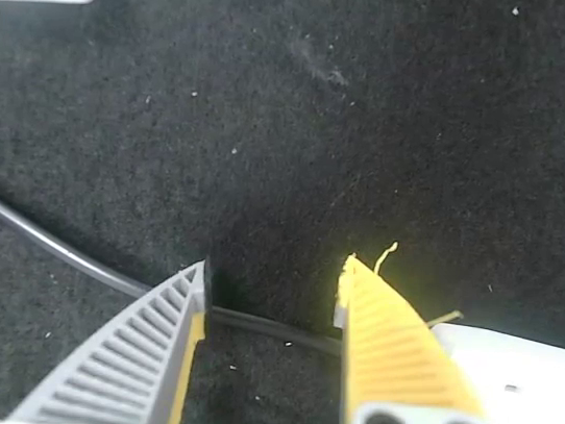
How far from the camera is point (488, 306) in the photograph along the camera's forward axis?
5.67 inches

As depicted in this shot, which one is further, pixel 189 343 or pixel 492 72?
pixel 492 72

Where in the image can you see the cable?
(44,238)

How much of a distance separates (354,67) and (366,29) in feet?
0.033

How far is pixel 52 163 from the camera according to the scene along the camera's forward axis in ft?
0.393

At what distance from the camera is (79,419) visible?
76mm

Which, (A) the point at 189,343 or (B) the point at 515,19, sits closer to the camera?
(A) the point at 189,343

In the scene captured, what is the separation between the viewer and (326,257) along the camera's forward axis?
0.441 feet

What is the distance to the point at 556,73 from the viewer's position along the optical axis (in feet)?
0.453

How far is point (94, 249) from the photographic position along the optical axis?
124mm

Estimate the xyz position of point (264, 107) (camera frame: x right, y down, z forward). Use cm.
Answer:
(-0.5, -2.8, 12.6)

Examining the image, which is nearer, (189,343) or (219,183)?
(189,343)

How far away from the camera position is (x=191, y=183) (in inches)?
4.95

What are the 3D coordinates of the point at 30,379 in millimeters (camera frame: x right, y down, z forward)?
(-67, 45, 125)

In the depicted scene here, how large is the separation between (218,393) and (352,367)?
0.059 meters

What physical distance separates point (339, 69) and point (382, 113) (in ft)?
0.055

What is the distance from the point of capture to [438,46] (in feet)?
0.432
